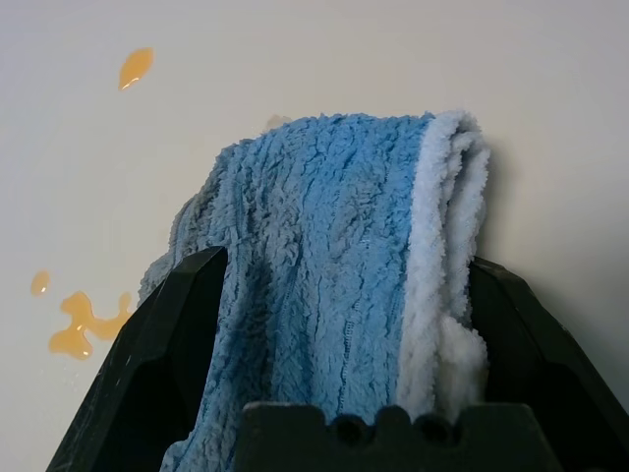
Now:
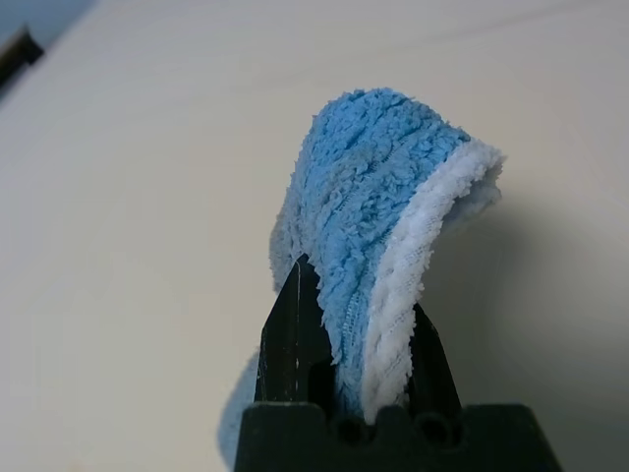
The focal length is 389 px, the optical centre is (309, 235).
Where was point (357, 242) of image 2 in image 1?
moved
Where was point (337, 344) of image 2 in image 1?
moved
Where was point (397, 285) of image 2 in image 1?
moved
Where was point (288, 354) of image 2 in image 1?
on the gripper
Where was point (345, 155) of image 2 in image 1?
moved
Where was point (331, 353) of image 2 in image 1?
moved
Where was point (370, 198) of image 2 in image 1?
moved
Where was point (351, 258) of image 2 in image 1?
moved
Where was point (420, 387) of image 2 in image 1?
on the gripper
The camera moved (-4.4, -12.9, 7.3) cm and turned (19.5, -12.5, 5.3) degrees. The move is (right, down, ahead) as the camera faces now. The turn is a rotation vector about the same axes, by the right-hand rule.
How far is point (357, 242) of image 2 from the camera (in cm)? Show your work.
In image 1: it moved, so can't triangulate
Depth by eye ≈ 8.7 cm
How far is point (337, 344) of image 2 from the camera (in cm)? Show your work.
In image 1: it moved, so can't triangulate
Depth by eye ≈ 8.3 cm
